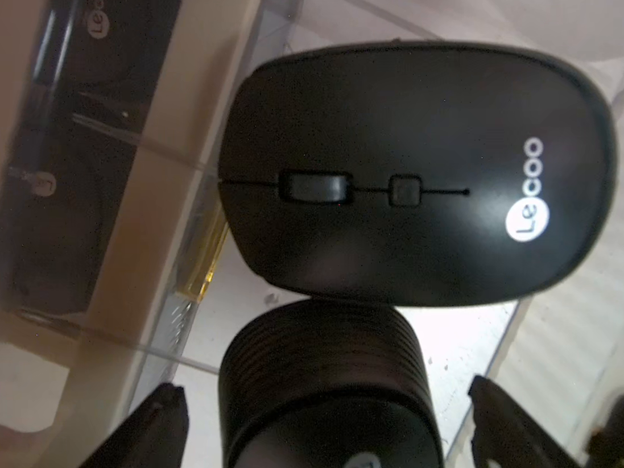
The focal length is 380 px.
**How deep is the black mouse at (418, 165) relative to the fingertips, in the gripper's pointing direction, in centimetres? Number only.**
1.7

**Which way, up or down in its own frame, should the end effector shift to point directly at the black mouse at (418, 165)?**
up

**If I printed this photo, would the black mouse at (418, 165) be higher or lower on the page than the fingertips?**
higher

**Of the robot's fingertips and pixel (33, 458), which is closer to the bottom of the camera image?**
pixel (33, 458)

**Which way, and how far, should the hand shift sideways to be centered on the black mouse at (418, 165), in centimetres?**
right: 2.2

